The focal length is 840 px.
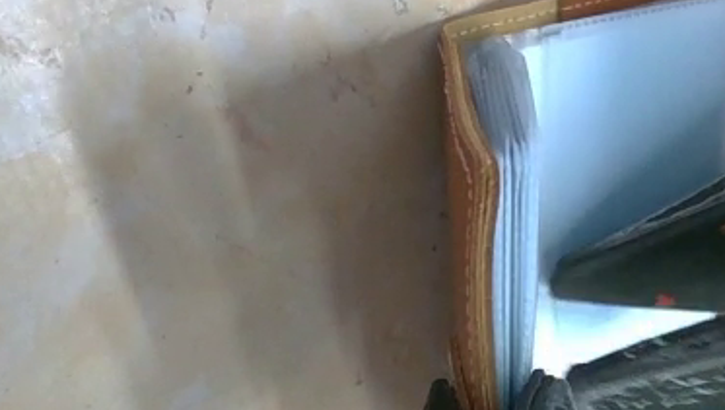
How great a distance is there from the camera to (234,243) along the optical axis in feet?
0.49

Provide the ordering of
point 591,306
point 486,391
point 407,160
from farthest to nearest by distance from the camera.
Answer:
point 591,306 > point 407,160 > point 486,391

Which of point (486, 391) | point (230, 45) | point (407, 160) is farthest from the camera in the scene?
point (407, 160)

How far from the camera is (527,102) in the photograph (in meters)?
0.14

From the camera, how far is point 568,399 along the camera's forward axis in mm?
128

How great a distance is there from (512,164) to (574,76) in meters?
0.08

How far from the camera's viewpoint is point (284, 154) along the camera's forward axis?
151mm

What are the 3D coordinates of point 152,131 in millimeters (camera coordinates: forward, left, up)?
(134, 30, 11)

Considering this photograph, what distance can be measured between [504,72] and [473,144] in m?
0.03

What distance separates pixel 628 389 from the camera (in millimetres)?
168

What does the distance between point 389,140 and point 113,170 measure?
55mm

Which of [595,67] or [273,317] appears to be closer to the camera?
[273,317]

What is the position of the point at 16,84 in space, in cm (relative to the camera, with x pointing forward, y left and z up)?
(12.0, 4.4, 1.5)

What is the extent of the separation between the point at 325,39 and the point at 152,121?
3.4 cm

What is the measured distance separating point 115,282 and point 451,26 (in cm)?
8.0

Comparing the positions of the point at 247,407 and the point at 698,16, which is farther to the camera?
the point at 698,16

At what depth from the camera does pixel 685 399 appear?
17.0 cm

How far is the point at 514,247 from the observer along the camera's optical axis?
112mm

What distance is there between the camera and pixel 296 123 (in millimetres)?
151

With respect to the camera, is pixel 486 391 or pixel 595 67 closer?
pixel 486 391

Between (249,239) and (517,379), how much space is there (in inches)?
2.16

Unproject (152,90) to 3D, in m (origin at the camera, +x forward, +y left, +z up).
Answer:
(0.133, 0.030, 0.016)

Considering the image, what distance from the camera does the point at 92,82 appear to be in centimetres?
12.7
